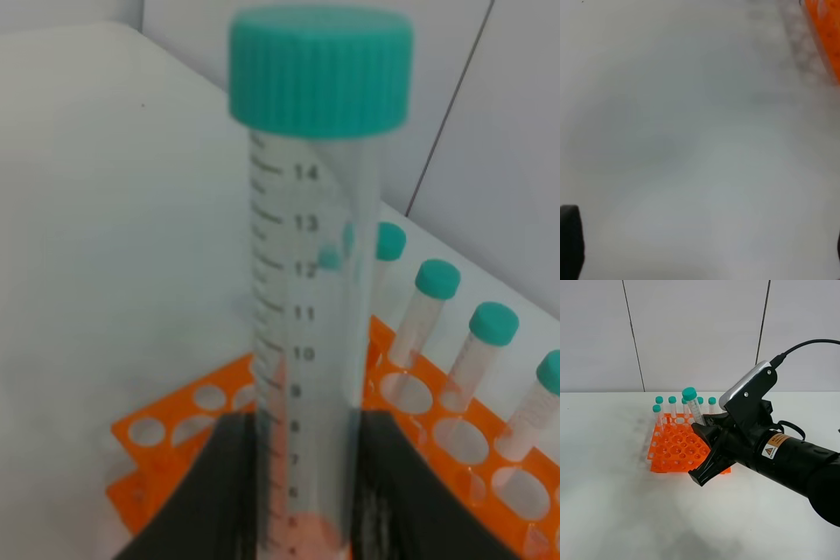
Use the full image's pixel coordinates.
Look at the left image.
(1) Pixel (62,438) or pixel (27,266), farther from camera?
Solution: pixel (27,266)
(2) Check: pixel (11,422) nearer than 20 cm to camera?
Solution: no
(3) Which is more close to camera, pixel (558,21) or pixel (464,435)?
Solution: pixel (464,435)
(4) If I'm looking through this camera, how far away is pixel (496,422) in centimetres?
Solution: around 37.4 cm
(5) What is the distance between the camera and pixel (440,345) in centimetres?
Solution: around 50.1 cm
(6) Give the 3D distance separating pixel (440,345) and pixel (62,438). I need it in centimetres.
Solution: around 42.3 cm
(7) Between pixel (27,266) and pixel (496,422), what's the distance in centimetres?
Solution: around 30.3 cm
